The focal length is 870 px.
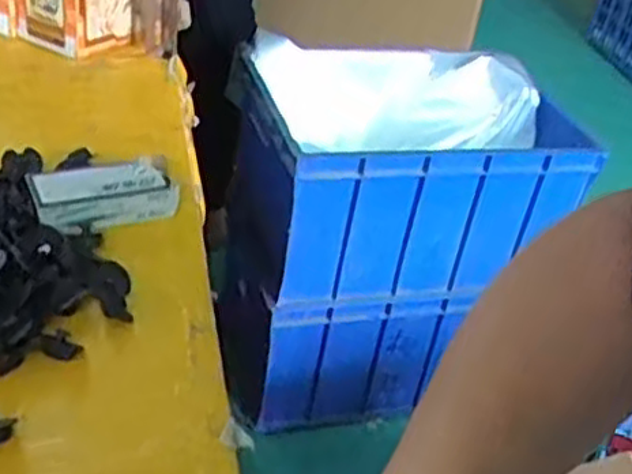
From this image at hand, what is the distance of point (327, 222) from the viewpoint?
1291mm

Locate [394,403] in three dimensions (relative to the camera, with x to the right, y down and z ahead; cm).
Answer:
(13.5, 28.9, 150.8)

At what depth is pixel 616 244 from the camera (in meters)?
0.410

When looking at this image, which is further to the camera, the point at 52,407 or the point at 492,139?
the point at 492,139

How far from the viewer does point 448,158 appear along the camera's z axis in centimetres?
124.2

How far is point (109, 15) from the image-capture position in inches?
39.20

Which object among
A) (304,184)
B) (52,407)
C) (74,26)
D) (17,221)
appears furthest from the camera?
(304,184)

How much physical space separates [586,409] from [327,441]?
1159 millimetres

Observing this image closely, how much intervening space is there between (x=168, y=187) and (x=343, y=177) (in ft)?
1.773

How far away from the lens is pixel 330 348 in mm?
1424

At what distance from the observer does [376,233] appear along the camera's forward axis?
1320mm

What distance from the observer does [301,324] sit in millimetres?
1384

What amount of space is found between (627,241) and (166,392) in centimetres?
30.6

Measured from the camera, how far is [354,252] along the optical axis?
1332mm

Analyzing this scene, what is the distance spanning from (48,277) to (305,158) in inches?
24.25

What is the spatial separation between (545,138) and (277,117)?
51.4 cm

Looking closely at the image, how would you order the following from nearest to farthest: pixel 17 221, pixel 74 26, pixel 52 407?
pixel 52 407
pixel 17 221
pixel 74 26

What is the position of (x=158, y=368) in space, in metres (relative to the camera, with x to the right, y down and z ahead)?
(-0.106, 0.088, 0.584)

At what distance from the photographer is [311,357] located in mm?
1427

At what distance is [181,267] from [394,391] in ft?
2.905

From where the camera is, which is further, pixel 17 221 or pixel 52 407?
pixel 17 221

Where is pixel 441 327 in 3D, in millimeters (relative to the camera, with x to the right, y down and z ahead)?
(209, 150, 1448)
